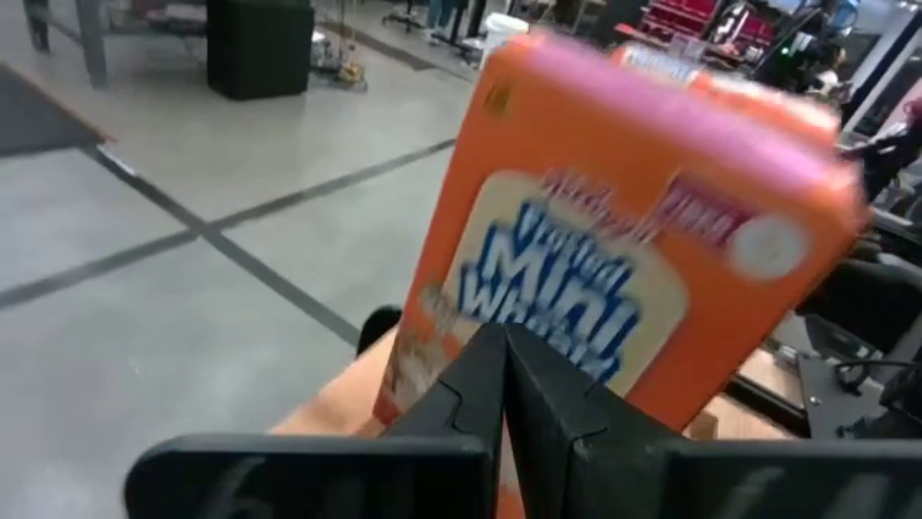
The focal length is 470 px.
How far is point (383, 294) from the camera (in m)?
1.717
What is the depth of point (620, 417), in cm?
6.3
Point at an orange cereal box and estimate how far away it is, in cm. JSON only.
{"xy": [644, 222], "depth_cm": 9.0}
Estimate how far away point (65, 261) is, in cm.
141.6
